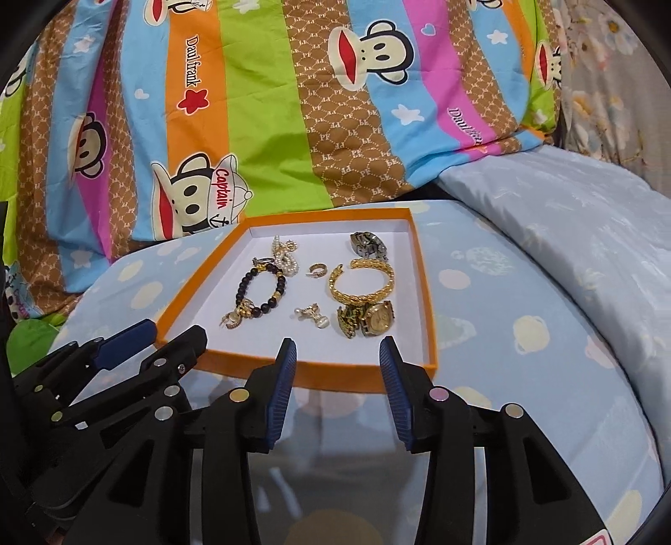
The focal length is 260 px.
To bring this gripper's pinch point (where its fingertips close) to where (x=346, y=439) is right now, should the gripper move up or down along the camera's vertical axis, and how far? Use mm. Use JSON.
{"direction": "down", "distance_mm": 52}

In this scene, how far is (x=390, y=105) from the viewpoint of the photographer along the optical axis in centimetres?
42.5

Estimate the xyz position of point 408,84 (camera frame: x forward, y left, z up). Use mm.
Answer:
(425, -153, 425)

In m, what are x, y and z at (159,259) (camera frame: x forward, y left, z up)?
(0.329, 0.272, 0.034)

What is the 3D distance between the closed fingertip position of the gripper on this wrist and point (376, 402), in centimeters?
4.5

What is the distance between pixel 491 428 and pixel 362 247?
0.22 meters

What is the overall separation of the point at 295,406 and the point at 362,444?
0.157 feet

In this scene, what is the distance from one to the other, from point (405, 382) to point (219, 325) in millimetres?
179

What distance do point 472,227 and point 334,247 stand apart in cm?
17.6

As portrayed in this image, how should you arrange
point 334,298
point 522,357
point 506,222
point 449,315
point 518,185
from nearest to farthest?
point 522,357, point 449,315, point 334,298, point 506,222, point 518,185

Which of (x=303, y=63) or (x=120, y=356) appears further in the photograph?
(x=303, y=63)

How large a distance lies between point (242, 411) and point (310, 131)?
0.46 metres

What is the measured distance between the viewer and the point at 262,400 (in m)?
0.08

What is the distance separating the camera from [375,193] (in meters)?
0.41

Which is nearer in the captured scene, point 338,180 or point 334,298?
point 334,298

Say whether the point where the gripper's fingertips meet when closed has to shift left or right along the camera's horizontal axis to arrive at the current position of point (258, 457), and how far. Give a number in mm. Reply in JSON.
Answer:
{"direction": "left", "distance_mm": 47}

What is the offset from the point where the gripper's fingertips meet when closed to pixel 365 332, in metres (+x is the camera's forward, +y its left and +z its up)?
(0.052, -0.019, 0.001)

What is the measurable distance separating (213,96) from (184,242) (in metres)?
0.32

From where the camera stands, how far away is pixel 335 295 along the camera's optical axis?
8.59 inches

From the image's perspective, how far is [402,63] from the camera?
40.1 cm

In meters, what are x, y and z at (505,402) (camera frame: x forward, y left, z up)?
(0.124, -0.104, -0.075)

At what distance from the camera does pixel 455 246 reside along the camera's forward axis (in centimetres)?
26.1

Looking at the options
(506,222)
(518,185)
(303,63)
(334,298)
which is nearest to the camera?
(334,298)

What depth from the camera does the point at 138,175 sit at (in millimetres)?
399

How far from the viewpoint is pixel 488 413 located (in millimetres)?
70

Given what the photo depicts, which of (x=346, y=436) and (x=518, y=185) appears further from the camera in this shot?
(x=518, y=185)

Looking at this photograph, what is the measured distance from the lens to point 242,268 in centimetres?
27.6
